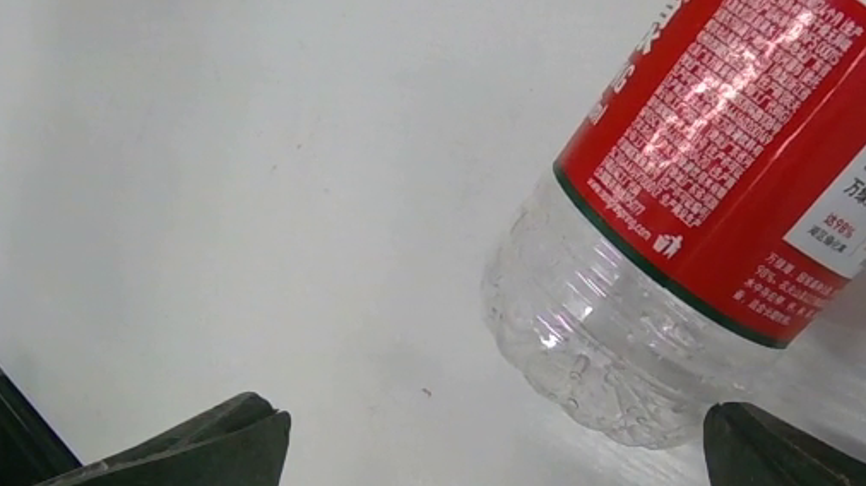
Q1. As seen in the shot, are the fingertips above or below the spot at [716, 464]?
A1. In the shot, the fingertips are above the spot at [716, 464].

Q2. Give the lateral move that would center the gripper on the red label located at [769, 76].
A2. Estimate: 0.045 m to the right.

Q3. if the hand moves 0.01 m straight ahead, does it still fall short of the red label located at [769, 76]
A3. Yes

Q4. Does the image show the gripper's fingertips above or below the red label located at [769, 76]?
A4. In the image, the gripper's fingertips are below the red label located at [769, 76].

